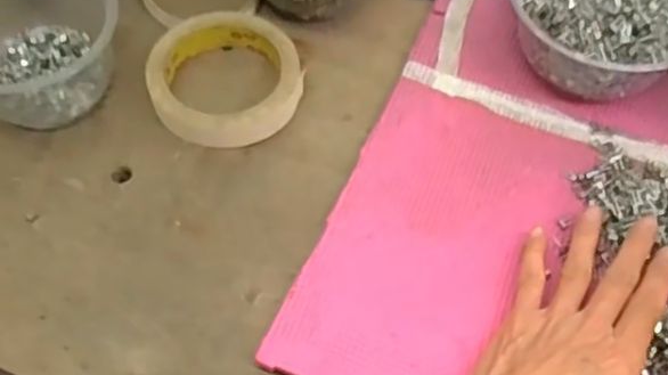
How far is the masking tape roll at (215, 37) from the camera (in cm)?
49.1
